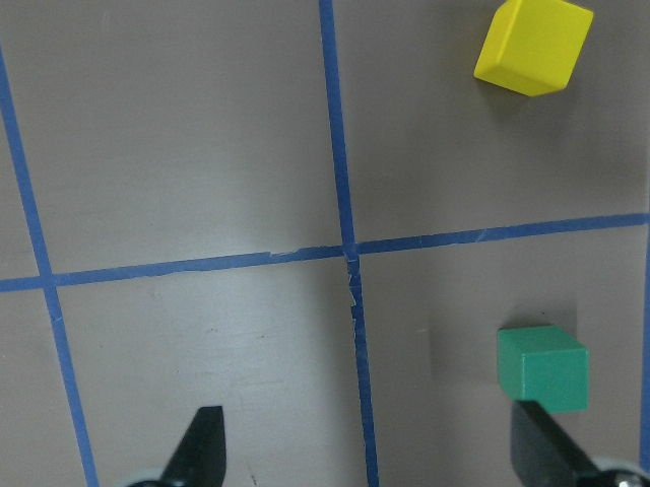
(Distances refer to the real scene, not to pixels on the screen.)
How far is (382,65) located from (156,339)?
275mm

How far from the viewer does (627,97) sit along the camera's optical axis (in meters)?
0.352

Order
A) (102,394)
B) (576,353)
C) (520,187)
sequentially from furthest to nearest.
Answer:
(102,394)
(520,187)
(576,353)

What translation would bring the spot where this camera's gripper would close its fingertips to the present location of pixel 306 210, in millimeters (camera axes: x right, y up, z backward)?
(-29, 84, -203)

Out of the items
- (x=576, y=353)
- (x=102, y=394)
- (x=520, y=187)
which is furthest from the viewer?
(x=102, y=394)

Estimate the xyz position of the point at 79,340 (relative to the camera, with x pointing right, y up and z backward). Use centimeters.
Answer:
(-20.0, -7.7, -37.9)

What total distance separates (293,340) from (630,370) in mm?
285

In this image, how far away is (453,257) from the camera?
373mm

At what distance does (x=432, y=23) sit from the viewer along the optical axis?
0.339m

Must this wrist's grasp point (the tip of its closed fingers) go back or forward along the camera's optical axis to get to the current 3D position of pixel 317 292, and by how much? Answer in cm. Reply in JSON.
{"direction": "forward", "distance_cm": 21.5}

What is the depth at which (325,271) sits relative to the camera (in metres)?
0.372

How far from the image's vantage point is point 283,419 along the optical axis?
39.6cm

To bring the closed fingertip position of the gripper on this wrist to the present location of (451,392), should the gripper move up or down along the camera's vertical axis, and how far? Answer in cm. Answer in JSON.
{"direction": "down", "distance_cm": 6.6}

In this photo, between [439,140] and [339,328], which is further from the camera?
[339,328]

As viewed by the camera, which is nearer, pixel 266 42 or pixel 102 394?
pixel 266 42

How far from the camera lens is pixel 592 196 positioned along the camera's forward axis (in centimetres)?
36.6

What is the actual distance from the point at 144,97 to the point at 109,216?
9.4 centimetres

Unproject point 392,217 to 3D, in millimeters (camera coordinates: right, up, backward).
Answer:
(50, 22, -366)

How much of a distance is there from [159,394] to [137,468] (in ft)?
0.239

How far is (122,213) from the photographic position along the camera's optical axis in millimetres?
360

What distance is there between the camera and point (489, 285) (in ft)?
1.240

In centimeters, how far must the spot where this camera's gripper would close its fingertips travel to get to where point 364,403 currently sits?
24.7

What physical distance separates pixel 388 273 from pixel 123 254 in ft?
0.682

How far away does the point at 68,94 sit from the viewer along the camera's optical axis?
343 mm

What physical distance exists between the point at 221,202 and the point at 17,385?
229 millimetres

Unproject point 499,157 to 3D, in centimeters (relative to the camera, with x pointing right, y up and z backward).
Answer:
(13.1, 6.7, -35.9)

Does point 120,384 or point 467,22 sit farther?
point 120,384
